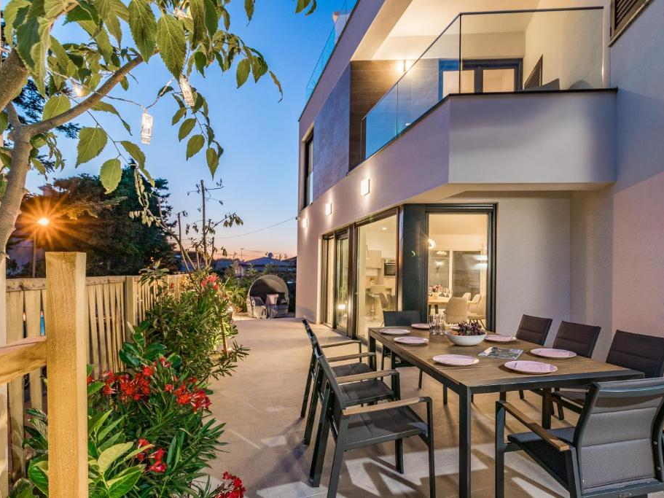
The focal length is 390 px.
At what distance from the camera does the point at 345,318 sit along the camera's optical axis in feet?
26.3

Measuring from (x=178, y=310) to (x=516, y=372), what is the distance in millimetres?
3301

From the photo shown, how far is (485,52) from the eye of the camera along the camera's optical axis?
444 centimetres

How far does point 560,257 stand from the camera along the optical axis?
4.94m

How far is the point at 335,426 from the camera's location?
229 cm

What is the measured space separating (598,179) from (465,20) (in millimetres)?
2341

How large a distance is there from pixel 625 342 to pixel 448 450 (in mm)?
1494

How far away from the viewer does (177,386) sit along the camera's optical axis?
2277mm

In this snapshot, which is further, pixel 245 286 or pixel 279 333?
pixel 245 286

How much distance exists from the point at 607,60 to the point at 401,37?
12.1ft

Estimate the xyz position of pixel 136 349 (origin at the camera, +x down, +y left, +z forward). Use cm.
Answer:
(65, 126, 256)

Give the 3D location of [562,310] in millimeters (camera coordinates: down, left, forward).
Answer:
(799, -3004, 4921)

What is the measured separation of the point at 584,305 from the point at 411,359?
316 cm

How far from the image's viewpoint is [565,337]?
10.8 ft

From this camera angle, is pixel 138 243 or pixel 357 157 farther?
pixel 138 243

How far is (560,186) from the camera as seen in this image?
13.5 feet

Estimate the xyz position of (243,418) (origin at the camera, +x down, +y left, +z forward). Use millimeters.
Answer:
(1493, 770, 3439)

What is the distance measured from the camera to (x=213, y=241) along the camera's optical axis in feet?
20.0

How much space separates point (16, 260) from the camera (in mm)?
13018

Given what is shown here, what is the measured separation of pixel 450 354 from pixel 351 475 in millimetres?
1012

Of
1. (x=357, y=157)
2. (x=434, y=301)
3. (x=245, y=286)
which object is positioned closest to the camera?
(x=434, y=301)

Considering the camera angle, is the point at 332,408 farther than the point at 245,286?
No

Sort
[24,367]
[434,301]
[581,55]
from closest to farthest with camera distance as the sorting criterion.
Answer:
[24,367], [581,55], [434,301]
